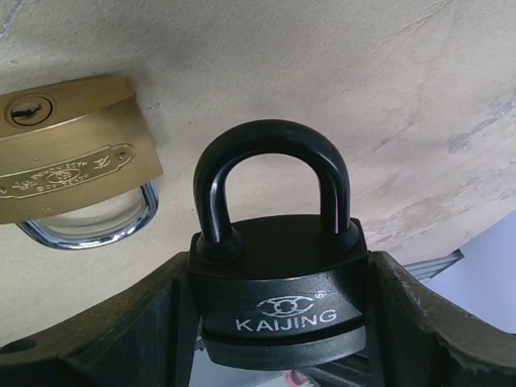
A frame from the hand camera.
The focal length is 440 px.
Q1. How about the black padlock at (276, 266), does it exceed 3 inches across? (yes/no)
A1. no

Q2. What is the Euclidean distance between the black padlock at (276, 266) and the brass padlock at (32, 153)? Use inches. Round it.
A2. 3 inches

